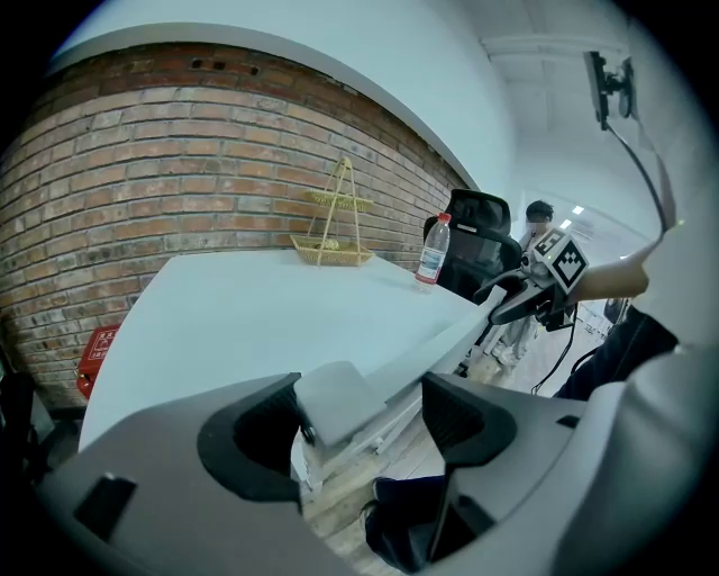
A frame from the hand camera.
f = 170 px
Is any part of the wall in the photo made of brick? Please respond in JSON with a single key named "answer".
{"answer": "yes"}
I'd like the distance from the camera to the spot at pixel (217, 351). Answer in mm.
165 mm
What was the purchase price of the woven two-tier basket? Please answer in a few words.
Cannot be determined from the photo.
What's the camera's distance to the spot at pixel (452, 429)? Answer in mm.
58 mm
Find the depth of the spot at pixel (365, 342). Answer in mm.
247 mm
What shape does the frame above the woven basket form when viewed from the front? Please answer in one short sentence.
The frame forms a tall, narrow triangle.
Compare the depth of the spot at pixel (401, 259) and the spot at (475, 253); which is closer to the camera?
the spot at (475, 253)
